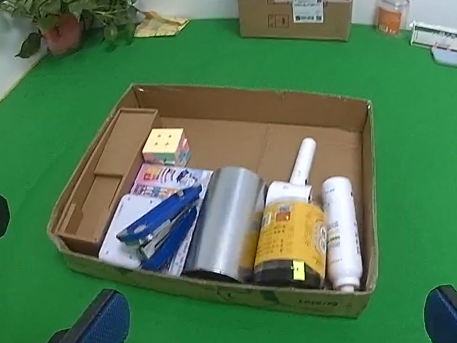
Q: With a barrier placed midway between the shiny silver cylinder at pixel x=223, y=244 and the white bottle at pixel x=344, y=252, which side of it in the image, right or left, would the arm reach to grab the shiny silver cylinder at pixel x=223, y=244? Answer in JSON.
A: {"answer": "left"}
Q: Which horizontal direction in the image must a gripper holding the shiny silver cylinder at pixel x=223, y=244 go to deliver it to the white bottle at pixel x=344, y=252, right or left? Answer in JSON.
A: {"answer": "right"}
